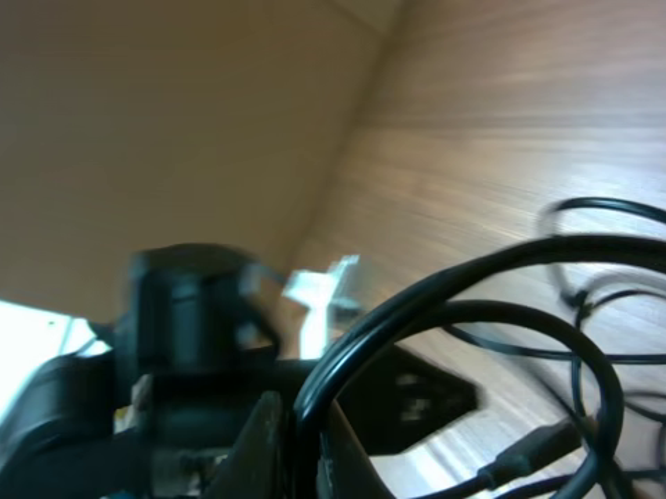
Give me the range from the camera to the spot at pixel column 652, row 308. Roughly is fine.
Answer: 15 in
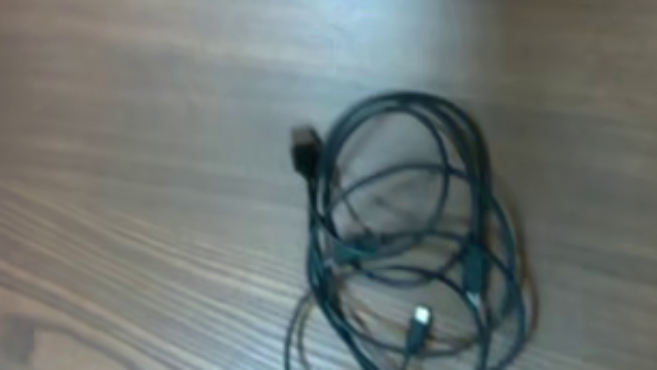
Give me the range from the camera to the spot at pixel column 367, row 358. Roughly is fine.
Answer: 16 in
